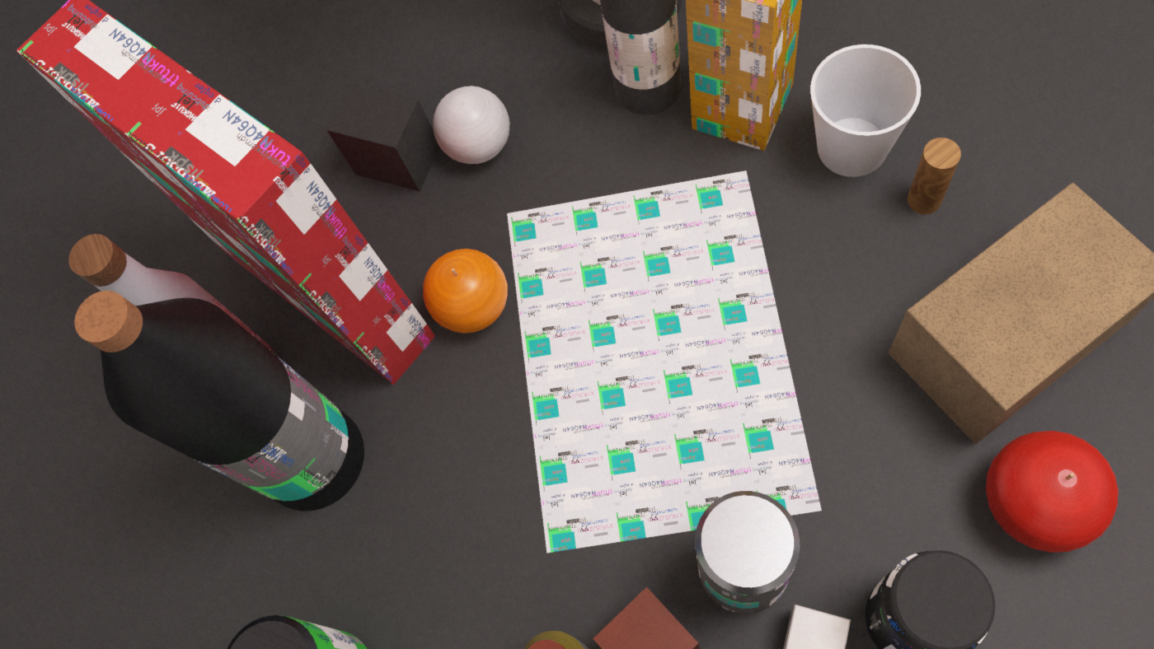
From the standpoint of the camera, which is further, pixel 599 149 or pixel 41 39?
pixel 599 149

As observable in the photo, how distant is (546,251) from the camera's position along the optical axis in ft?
2.898

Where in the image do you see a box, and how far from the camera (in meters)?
(1024, 311), 0.717 meters

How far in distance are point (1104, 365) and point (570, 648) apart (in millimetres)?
458

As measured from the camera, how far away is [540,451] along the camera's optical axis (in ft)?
2.688

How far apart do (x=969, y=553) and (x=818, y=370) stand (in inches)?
6.84

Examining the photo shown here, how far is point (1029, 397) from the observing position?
2.448 feet

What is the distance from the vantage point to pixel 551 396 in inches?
32.87

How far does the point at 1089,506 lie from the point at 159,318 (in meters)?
0.597

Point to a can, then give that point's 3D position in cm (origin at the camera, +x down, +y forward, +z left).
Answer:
(746, 551), at (14.3, 65.1, -10.7)

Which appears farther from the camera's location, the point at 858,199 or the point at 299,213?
the point at 858,199

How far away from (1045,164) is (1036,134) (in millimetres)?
29

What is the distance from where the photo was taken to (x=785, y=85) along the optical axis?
87.7 cm

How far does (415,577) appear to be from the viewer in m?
0.796

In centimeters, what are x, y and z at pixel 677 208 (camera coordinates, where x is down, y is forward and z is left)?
(-9.9, 88.2, -8.6)

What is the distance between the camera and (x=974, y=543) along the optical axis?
2.465 ft

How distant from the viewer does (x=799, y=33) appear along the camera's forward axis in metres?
0.931

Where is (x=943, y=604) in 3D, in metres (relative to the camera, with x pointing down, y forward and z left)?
(0.171, 0.627, -0.223)
